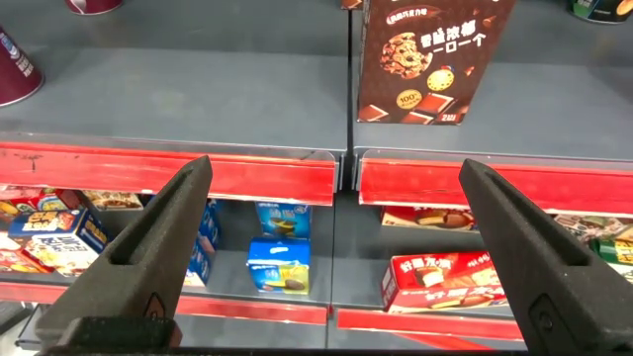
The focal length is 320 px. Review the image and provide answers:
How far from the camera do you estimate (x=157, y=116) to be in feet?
0.97

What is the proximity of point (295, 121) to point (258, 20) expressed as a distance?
18.9 cm

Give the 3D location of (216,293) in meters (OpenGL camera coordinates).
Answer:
(-0.191, -0.225, -0.621)

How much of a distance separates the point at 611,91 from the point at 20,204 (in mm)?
960

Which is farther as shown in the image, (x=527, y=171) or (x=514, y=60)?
(x=514, y=60)

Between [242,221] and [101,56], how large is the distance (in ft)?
1.42

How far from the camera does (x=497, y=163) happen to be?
0.903 feet

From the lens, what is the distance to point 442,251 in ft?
2.22

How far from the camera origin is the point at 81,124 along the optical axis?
0.935 ft

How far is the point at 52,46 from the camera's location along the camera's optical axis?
1.204 feet

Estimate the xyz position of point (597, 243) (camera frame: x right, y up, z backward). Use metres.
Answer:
(0.467, -0.110, -0.527)

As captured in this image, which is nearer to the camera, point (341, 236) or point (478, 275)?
point (478, 275)

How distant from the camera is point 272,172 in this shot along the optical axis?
28.2 cm

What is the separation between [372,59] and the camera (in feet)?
0.81

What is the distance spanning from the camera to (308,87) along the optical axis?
0.33 m

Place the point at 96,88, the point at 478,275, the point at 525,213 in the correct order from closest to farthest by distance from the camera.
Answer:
the point at 525,213 → the point at 96,88 → the point at 478,275

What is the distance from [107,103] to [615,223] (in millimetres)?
793
